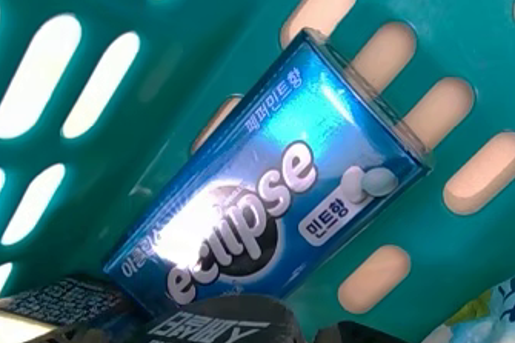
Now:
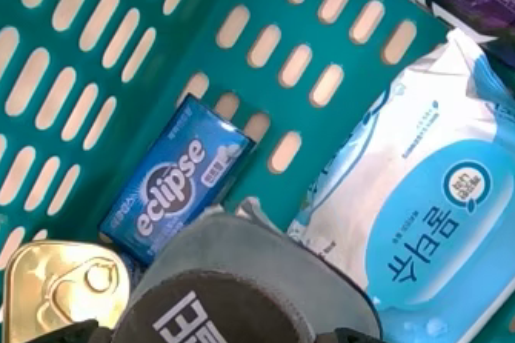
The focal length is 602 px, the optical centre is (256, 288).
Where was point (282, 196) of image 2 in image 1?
[458, 258]
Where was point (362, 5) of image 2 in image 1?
out of view
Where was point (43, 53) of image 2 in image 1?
out of view
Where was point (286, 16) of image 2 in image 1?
out of view
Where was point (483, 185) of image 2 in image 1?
out of view
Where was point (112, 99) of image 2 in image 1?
[128, 38]
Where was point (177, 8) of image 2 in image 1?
out of view
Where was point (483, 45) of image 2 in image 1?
out of view
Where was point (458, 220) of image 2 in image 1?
out of view
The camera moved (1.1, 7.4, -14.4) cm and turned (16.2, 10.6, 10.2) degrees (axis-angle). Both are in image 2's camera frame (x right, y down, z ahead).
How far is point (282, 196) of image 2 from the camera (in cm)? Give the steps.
In image 1: (458, 258)
Lens distortion: small
With the camera's turn undone = (458, 258) rotated by (-16.2, -10.6, -10.2) degrees = (349, 403)
Parallax in y = 403 - 196 = 207 px
Pixels from centre = 403 - 288 = 115 px
Depth = (focal length * move down - pixels from centre * move ahead) / parallax = (602 * 7.4 - 115 * (-14.4)) / 207 = (4454.8 - (-1656)) / 207 = 6110.8 / 207 = 29.5 cm
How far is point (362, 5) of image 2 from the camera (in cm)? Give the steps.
In image 1: out of view, so can't triangulate
Estimated depth ≈ 28.2 cm
